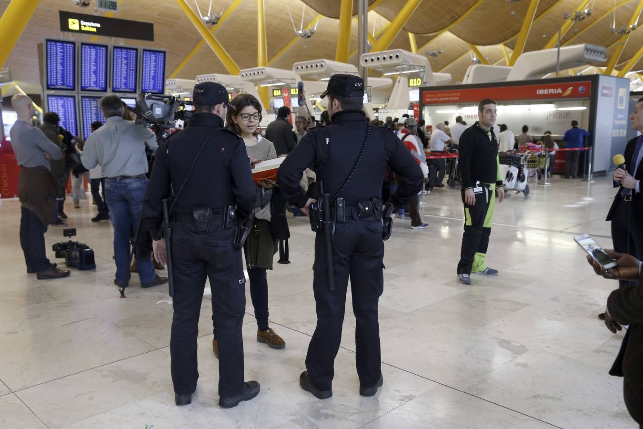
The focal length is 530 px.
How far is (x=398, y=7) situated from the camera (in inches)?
1345

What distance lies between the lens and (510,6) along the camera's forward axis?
3656 centimetres

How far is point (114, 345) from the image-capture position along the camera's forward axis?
3871mm

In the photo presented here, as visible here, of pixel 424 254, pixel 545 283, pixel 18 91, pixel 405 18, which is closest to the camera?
pixel 545 283

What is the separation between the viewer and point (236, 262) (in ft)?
9.68

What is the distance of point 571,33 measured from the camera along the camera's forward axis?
4619cm

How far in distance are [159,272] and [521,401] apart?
4243 millimetres

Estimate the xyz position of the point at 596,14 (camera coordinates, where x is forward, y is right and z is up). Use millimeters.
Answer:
(42094, 21729, 15821)

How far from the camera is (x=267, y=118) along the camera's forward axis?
23.2m

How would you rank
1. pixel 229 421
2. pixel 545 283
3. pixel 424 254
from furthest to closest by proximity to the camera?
pixel 424 254 → pixel 545 283 → pixel 229 421

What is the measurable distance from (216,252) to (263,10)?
30.4 m

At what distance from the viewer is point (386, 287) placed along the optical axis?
5305mm

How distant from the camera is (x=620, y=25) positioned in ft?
145

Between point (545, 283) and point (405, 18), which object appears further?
point (405, 18)

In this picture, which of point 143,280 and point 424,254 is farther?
point 424,254

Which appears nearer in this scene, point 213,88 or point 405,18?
point 213,88

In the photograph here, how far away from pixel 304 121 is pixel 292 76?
12.4m

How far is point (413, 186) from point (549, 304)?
94.9 inches

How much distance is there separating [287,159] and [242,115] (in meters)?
0.77

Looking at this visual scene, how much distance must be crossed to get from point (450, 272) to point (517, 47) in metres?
29.5

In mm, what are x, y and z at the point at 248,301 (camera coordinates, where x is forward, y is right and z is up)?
(4902, -673, -800)

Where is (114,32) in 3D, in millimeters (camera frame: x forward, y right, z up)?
(8578, -3332, 2933)

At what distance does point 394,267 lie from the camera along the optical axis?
6102 millimetres
